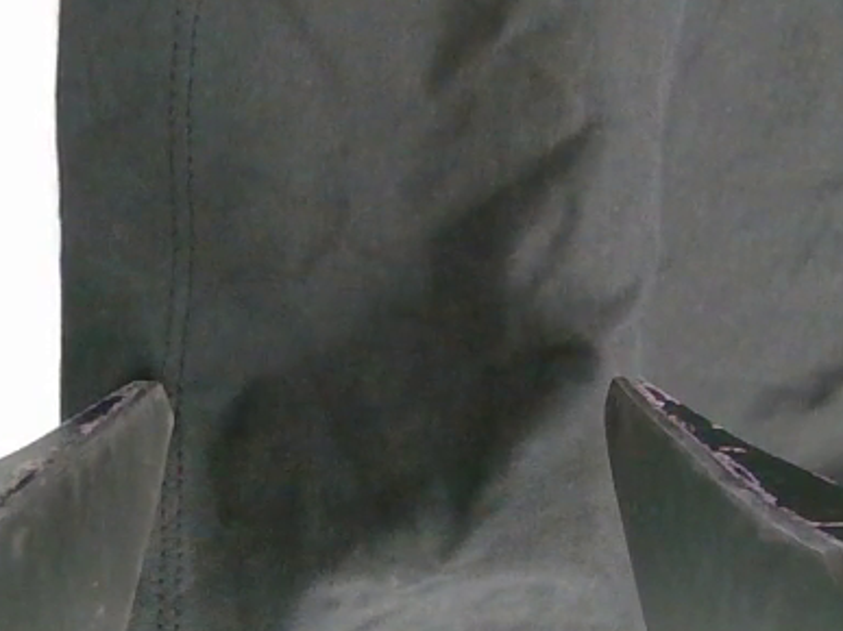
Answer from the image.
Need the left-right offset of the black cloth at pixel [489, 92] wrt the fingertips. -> 1.9cm right
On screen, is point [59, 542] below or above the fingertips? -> below
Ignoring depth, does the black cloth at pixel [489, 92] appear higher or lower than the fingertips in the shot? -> higher
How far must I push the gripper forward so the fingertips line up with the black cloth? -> around 4.6cm
